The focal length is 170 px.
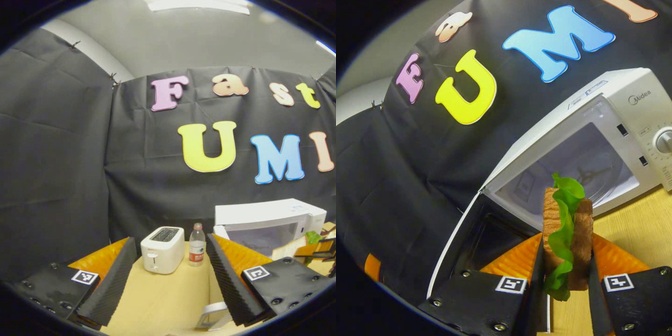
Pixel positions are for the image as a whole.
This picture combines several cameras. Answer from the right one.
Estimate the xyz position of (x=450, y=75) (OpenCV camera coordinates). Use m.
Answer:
(-0.293, -0.462, 0.638)

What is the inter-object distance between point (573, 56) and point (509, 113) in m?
0.343

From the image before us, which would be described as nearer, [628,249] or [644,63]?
[628,249]

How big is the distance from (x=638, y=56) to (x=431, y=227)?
1.518 meters

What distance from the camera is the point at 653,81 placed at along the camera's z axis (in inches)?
4.44

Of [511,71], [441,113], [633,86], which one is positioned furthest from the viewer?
[441,113]

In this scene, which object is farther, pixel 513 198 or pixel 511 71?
pixel 511 71

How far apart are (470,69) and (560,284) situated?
2.522ft

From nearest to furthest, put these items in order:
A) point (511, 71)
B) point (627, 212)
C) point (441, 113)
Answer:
1. point (627, 212)
2. point (511, 71)
3. point (441, 113)

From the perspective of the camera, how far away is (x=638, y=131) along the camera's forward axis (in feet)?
0.521

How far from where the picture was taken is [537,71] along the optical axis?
496 millimetres

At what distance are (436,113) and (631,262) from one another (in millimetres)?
918

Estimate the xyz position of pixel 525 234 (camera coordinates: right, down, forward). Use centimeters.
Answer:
(3.8, 16.4, 33.4)

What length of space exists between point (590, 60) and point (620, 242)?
2.019 feet

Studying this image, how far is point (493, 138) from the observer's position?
712 millimetres

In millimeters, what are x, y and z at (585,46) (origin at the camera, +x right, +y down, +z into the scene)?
(225, -481, 374)

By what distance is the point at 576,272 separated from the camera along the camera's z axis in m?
0.089

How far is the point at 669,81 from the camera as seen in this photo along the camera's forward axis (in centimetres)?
27.8

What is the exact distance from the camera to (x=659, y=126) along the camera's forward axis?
13.9 centimetres

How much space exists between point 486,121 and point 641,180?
61.7cm

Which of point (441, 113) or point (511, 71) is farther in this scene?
point (441, 113)

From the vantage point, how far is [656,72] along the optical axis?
292 millimetres

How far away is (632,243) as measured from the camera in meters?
0.195
